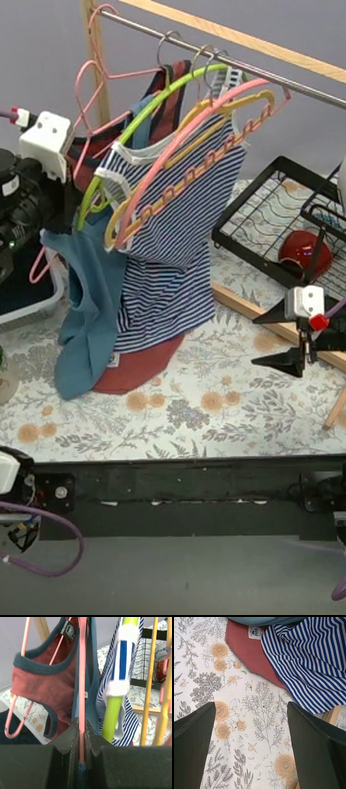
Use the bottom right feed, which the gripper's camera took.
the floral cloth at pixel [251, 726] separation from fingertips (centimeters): 22
